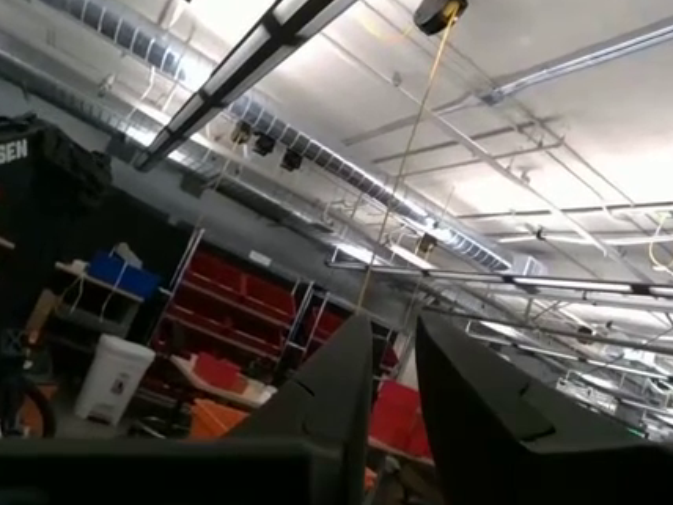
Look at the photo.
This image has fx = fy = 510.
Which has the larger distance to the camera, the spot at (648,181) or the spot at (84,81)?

The farther one is the spot at (84,81).

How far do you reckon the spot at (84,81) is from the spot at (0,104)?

That's roughly 2.9 ft.

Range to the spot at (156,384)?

11.6 ft from the camera.

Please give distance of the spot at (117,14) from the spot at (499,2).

Roughly 7.6 ft.

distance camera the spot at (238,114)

Around 12.4 ft.

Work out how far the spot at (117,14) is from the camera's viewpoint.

Roughly 10.4 ft from the viewpoint.

